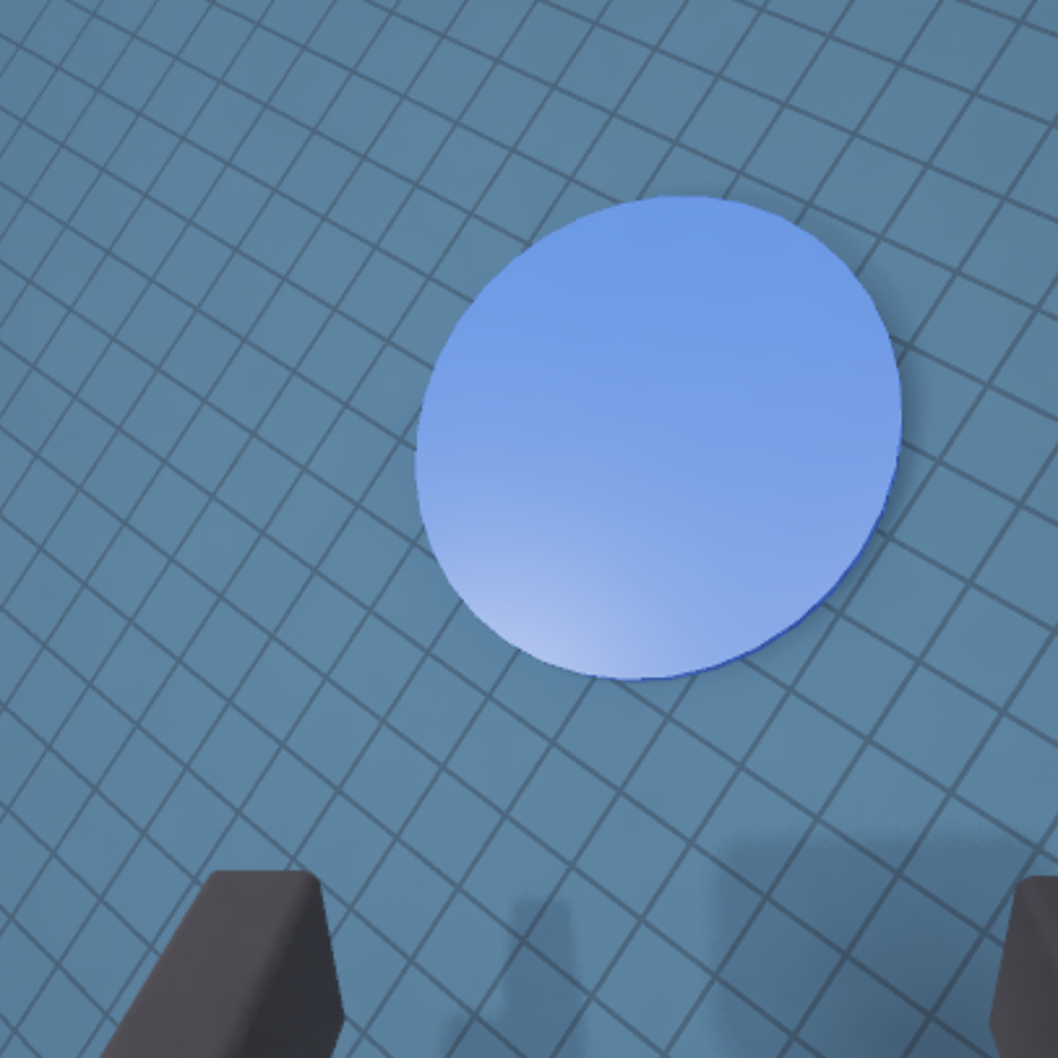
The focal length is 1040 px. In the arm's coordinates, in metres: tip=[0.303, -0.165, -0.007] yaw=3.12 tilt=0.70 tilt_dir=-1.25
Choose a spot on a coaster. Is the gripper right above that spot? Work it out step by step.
Coaster: at (660, 439)
Where the gripper would land if lowered straight down: (798, 893)
Offset right in the picture: about -0.027 m
Offset up in the picture: about 0.089 m
Picture right, in the arm's axes = (cos(yaw), sin(yaw)) = (cos(3.12), sin(3.12)) = (-1.000, 0.022)
Picture up, in the arm's axes = (-sin(yaw), cos(yaw)) = (-0.022, -1.000)
Move = offset right * picture right + offset up * picture up = -0.027 * (-1.000, 0.022) + 0.089 * (-0.022, -1.000) = (0.025, -0.090) m
Goal = tip + move = (0.303, -0.165) + (0.025, -0.090) = (0.328, -0.255) m
Length of the move = sqrt(0.025^2 + (-0.090)^2) = 0.093 m
Lined up (within 0.02 m)? 0.093 >= 0.02, so no
